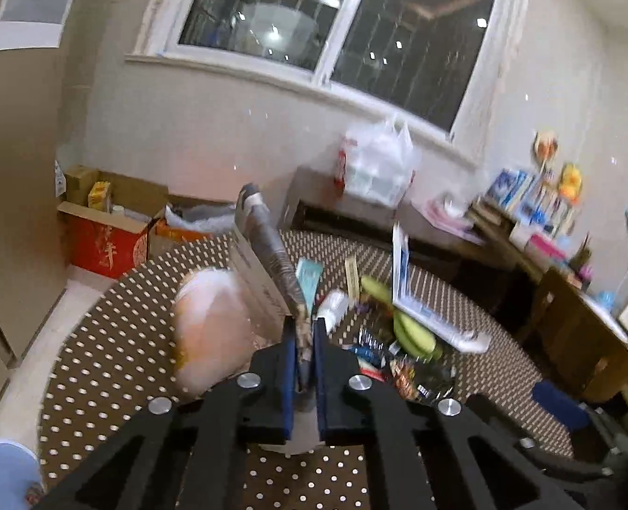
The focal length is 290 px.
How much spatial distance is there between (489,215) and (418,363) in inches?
43.55

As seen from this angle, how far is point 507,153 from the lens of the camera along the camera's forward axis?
3.660 feet

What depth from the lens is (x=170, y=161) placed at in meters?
1.039

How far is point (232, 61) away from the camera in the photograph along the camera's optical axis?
0.945 meters

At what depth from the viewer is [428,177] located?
1.170m

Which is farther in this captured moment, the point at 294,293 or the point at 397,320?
the point at 397,320

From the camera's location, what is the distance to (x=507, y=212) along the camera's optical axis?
3.418ft

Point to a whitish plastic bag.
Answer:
[209,330]

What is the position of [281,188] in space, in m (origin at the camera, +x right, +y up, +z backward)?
(-0.130, 0.268, -1.145)

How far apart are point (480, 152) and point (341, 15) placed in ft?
2.781

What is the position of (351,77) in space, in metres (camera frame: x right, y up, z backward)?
(0.161, 0.734, -1.029)

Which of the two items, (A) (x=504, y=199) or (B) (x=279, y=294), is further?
(A) (x=504, y=199)

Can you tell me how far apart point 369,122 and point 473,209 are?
60.3cm

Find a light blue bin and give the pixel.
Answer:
(7,479)

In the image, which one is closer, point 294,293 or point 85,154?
point 294,293

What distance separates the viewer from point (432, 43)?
3.114 feet

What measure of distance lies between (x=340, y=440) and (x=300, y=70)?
4.118 ft

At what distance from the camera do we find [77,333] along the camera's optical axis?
0.158 metres

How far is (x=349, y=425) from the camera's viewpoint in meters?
0.066

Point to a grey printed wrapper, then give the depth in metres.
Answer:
(264, 242), 0.123 metres
